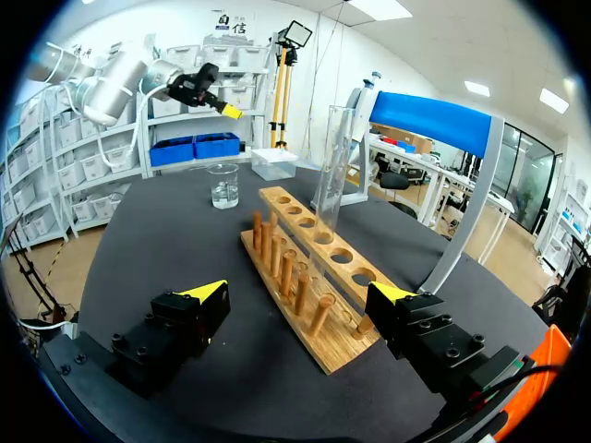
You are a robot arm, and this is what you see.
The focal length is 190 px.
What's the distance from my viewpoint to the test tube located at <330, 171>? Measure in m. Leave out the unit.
0.154

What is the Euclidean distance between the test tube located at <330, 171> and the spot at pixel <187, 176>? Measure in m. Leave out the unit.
0.554

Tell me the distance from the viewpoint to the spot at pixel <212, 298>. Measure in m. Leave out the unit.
0.089

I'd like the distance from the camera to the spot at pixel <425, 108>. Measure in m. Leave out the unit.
0.218

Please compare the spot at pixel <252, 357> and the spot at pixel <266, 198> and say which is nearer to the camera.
spot at pixel <252, 357>

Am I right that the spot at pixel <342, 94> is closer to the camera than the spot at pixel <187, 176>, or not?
No

